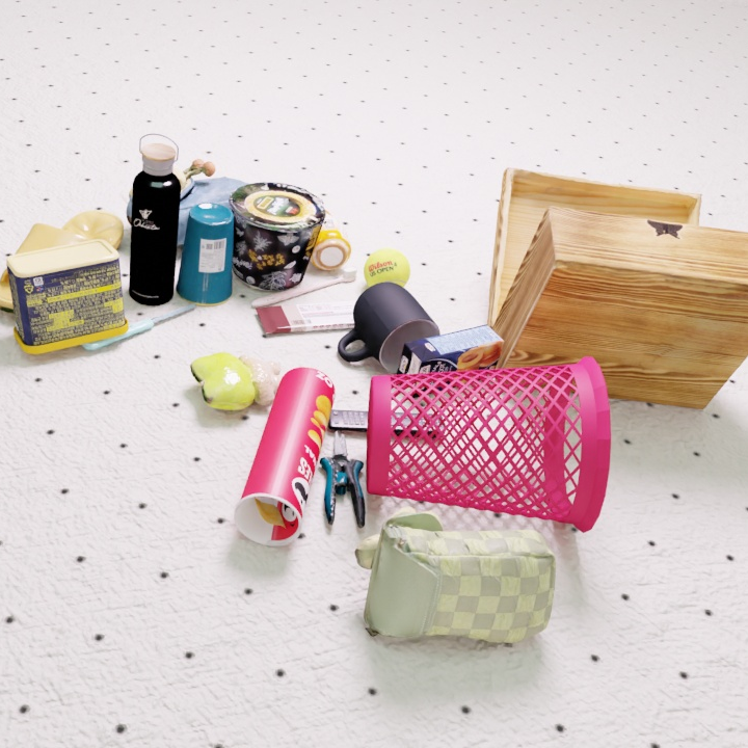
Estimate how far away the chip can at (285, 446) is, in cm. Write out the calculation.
Edge pixels: (310, 367), (260, 544)
True size across the view ~ 19.8 cm
Apparent size = sqrt((310 - 260)**2 + (544 - 367)**2) = 184 px
Focal length ~ 950 px
Depth = focal length * true size / apparent size = 950 * 19.8 / 184 = 102.2 cm
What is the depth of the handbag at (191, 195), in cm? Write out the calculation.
Edge pixels: (128, 222), (206, 160)
True size across the view ~ 14.4 cm
Apparent size = sqrt((206 - 128)**2 + (222 - 160)**2) = 100 px
Depth = focal length * true size / apparent size = 950 * 14.4 / 100 = 136.8 cm
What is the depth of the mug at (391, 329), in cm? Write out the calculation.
Edge pixels: (345, 361), (415, 299)
True size across the view ~ 12.0 cm
Apparent size = sqrt((415 - 345)**2 + (361 - 299)**2) = 94 px
Depth = focal length * true size / apparent size = 950 * 12.0 / 94 = 121.3 cm
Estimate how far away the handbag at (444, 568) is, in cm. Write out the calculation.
Edge pixels: (357, 562), (555, 573)
True size across the view ~ 18.8 cm
Apparent size = sqrt((555 - 357)**2 + (573 - 562)**2) = 198 px
Depth = focal length * true size / apparent size = 950 * 18.8 / 198 = 90.2 cm
